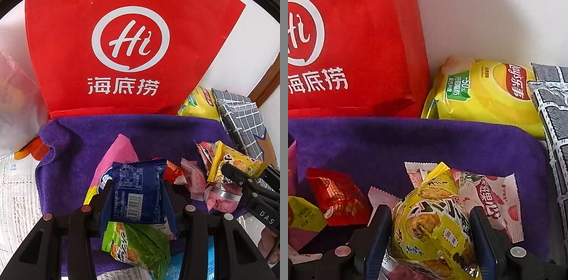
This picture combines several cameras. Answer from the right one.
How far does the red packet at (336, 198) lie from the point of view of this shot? 6.4 inches
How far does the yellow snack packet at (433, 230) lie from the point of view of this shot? 3.2 inches
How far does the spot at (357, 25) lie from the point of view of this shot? 6.0 inches
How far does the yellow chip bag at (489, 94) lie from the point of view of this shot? 8.9 inches
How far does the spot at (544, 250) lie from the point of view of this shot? 4.7 inches
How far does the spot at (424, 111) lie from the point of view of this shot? 9.2 inches
